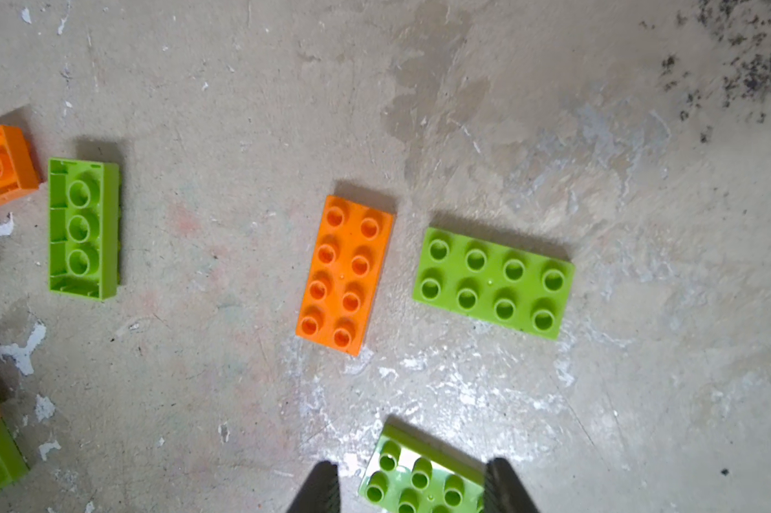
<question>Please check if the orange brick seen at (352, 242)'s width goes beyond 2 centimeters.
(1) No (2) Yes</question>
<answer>(2)</answer>
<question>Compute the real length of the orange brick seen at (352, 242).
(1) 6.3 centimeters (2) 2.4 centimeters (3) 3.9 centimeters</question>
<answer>(1)</answer>
